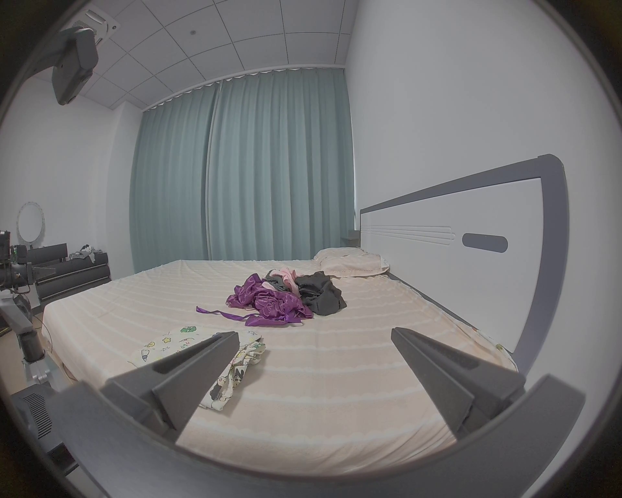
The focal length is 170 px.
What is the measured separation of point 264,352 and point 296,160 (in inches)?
73.11

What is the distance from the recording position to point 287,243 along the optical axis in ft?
6.16

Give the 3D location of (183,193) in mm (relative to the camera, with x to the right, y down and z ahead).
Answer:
(-1618, -724, 1769)

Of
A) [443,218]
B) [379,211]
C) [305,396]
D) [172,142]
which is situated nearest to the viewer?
[305,396]

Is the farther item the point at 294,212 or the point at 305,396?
the point at 294,212

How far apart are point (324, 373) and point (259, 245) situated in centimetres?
171.0

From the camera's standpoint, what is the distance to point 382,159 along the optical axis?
3.326 feet

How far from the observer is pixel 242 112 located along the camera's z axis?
1.65 m

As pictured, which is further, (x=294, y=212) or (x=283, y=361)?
(x=294, y=212)

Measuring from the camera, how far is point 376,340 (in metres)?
0.41

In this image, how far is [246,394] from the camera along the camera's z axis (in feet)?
0.82

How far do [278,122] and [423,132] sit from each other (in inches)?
69.20

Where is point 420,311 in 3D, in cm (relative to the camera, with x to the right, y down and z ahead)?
(40.5, 22.7, 53.3)

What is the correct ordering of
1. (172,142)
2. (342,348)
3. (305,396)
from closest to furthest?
(305,396) → (342,348) → (172,142)

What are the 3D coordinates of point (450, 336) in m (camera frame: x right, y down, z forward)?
(0.406, 0.250, 0.365)

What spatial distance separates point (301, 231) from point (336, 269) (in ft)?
3.23

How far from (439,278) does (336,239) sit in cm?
146.9

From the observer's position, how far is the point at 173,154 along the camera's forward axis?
169.6cm

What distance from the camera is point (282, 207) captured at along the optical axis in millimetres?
1827

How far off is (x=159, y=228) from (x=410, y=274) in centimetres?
283.3

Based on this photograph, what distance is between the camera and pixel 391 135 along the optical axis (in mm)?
823

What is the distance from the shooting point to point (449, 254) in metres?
0.47

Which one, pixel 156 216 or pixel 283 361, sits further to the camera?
pixel 156 216
